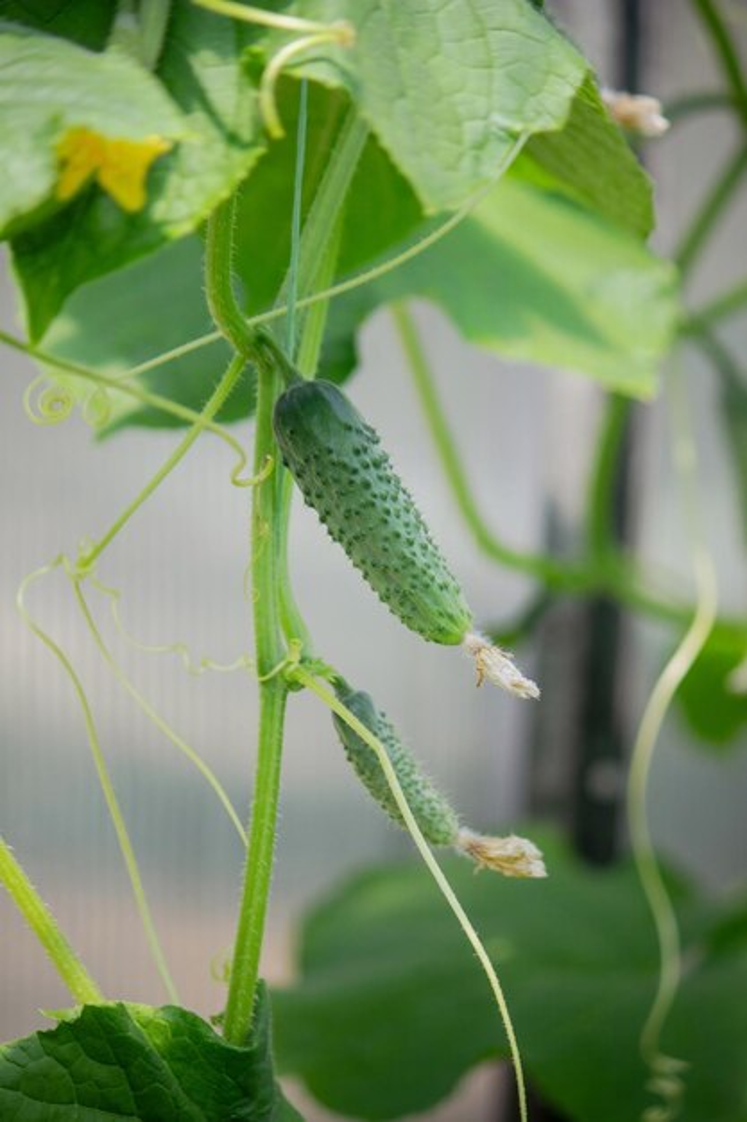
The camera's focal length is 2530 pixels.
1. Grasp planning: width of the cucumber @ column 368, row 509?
2.3 centimetres
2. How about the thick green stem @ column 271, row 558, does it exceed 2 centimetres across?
Nope
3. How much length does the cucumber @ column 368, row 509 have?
7.8 centimetres
